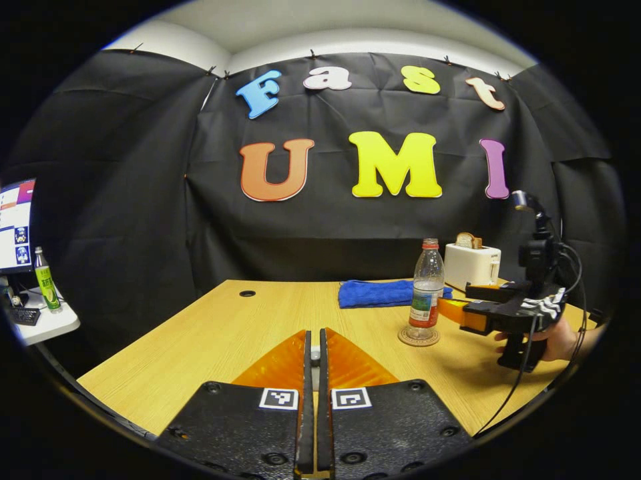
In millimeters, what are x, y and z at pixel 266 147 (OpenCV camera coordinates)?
(-225, -441, 797)

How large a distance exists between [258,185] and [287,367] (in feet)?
2.621

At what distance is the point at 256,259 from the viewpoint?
0.792 m

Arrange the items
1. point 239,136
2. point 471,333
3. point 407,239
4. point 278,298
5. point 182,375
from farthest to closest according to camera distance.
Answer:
1. point 239,136
2. point 407,239
3. point 278,298
4. point 471,333
5. point 182,375

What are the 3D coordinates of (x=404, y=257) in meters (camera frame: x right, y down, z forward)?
(0.311, 0.072, 0.741)

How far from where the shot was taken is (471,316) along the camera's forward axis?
22.2cm

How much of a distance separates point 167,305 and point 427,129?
135.5 cm

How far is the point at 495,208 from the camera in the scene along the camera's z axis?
66.1 cm

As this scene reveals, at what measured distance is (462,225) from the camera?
698 millimetres

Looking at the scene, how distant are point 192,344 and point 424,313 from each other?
45.1 centimetres

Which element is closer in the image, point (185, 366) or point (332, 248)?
point (185, 366)

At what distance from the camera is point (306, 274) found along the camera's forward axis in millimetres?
784

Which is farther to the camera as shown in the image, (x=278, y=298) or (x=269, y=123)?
(x=269, y=123)

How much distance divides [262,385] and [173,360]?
1.091ft

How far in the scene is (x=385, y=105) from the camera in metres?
0.708

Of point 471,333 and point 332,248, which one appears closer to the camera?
point 471,333

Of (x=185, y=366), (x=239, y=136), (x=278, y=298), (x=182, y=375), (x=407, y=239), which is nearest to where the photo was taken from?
(x=182, y=375)

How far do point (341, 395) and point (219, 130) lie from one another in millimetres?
1087

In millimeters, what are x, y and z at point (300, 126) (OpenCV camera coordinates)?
(-83, -546, 781)

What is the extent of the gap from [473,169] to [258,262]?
3.172 feet

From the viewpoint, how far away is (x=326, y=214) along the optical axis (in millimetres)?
754

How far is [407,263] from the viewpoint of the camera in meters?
0.745

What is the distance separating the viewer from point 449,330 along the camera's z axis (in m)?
0.368
